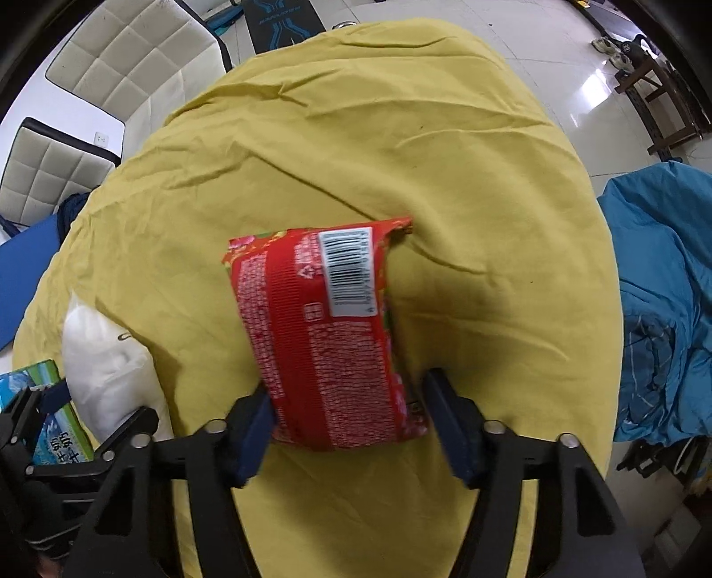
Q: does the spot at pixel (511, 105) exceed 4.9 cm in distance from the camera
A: Yes
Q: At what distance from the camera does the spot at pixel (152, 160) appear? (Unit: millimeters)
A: Approximately 124 mm.
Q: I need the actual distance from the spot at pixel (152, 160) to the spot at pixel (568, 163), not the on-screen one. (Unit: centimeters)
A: It comes to 23.7 cm.
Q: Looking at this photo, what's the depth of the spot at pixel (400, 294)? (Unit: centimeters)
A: Roughly 10.3 cm from the viewpoint.
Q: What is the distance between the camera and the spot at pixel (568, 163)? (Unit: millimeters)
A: I'd estimate 90 mm.
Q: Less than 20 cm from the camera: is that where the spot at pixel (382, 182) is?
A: Yes
